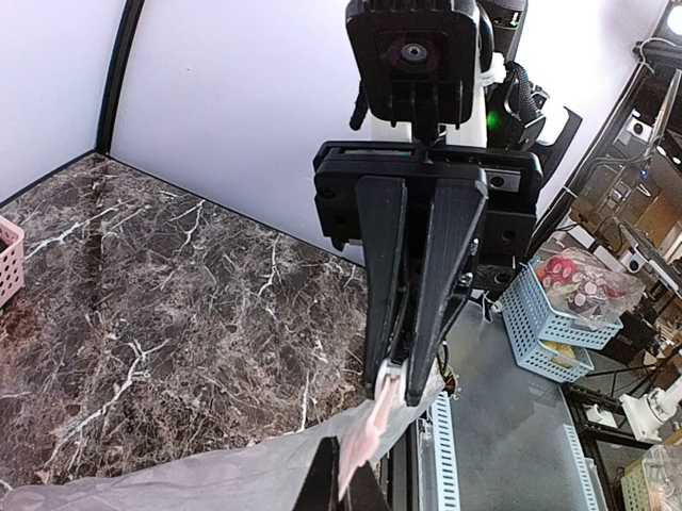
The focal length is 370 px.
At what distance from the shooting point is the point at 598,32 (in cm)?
50.0

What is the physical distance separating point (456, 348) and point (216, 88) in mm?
710

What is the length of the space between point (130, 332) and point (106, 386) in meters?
0.087

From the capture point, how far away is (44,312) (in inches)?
14.34

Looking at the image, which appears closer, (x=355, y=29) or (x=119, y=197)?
(x=355, y=29)

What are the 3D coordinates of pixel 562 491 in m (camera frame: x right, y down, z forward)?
(0.412, 0.420, 0.469)

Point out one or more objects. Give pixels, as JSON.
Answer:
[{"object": "strip", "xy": [375, 425]}]

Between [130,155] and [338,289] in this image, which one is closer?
[338,289]

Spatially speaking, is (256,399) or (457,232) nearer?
(457,232)

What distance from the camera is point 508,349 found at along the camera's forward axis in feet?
2.490

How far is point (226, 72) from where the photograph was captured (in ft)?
2.115

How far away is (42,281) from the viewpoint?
1.290ft

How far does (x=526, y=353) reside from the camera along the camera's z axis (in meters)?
0.695

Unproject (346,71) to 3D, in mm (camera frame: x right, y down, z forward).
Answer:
(28, -346, 624)

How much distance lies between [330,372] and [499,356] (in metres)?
0.425

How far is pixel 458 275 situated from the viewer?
0.123 m

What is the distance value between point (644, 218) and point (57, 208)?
1.195 metres

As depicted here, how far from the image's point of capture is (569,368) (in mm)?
697
